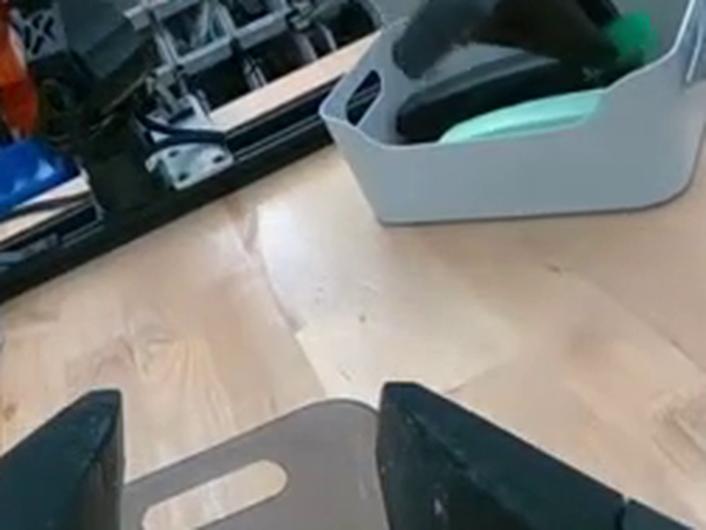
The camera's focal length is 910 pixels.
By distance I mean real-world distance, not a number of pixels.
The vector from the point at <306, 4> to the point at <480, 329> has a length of 194.4cm.
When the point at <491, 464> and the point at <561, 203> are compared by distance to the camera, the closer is the point at <491, 464>.
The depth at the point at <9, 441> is 51.7cm.
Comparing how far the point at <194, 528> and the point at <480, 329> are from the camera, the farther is the point at <480, 329>.
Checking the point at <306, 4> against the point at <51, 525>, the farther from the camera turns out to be the point at <306, 4>.
